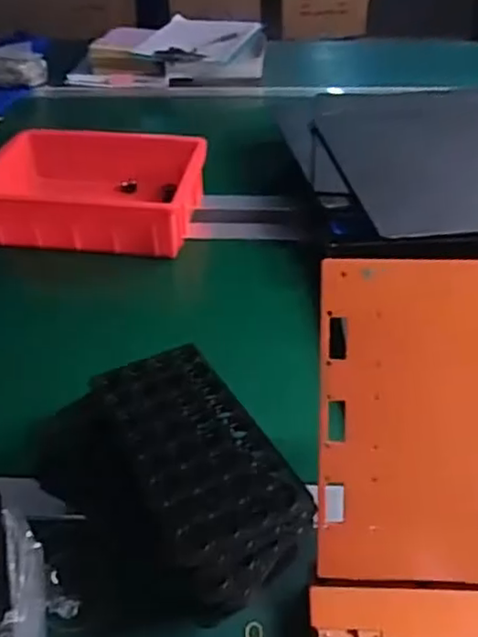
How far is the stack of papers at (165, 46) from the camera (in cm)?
139.9
